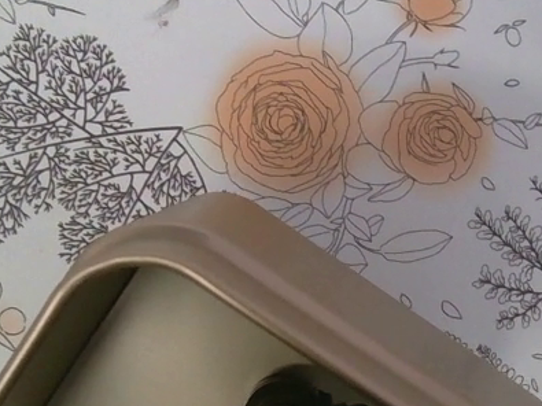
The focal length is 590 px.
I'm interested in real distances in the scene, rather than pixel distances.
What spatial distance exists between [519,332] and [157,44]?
12.8cm

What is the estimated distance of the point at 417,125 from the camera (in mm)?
165

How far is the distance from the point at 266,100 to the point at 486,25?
67 millimetres

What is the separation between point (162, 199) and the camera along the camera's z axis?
15.9cm

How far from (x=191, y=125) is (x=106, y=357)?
6.9 cm

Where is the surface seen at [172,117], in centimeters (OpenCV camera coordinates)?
(-2.7, -2.3, 16.1)

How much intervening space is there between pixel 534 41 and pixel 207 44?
93 millimetres

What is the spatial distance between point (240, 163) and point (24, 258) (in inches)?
2.46

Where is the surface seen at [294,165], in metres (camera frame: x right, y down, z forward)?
(0.006, -0.010, 0.162)

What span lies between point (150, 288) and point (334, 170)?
0.066 m

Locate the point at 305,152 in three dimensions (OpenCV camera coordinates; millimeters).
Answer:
(9, -14, 163)

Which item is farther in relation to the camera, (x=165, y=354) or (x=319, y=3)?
(x=319, y=3)

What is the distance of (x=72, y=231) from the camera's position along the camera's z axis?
0.157m

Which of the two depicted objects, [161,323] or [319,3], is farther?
[319,3]

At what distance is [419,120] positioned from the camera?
0.543ft

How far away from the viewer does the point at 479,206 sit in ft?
0.541

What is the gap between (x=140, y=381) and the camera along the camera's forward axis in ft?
0.388

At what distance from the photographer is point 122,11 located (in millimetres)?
163

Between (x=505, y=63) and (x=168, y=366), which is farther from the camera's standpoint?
(x=505, y=63)

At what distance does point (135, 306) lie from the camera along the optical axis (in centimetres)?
11.8

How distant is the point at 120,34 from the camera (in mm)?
162
